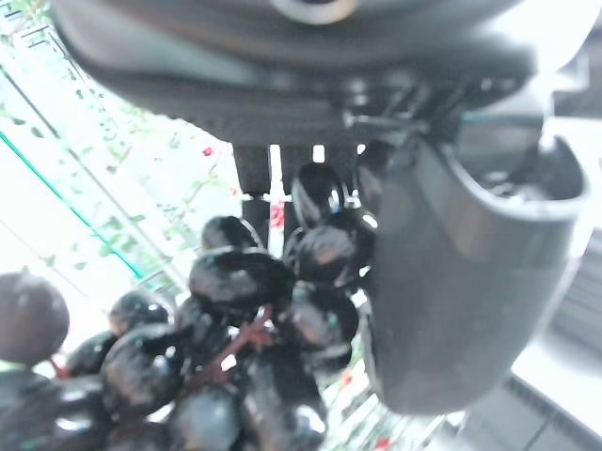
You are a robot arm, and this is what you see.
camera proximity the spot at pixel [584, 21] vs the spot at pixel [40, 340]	The spot at pixel [584, 21]
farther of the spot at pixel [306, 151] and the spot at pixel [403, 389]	The spot at pixel [306, 151]
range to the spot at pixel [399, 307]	6.8 cm
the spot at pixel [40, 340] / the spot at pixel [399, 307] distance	11.6 cm
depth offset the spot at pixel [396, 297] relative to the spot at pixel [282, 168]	-5.7 cm
